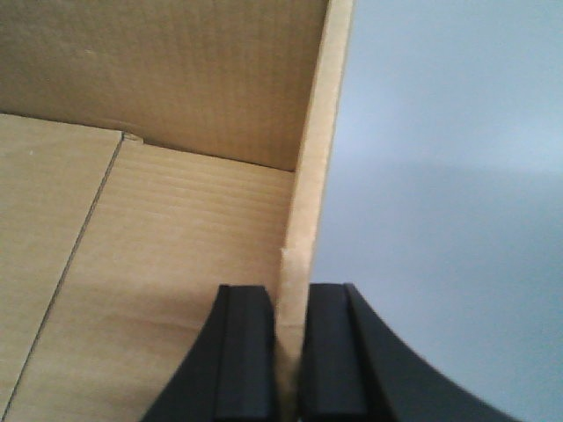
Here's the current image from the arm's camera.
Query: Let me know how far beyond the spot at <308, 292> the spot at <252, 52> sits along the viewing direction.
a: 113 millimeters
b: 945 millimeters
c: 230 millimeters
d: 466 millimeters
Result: a
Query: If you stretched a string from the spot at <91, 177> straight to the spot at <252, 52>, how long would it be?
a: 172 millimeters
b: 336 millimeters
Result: a
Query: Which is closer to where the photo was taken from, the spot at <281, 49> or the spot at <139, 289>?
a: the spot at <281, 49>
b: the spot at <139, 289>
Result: a
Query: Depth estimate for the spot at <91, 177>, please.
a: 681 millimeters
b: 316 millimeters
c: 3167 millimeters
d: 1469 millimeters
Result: b
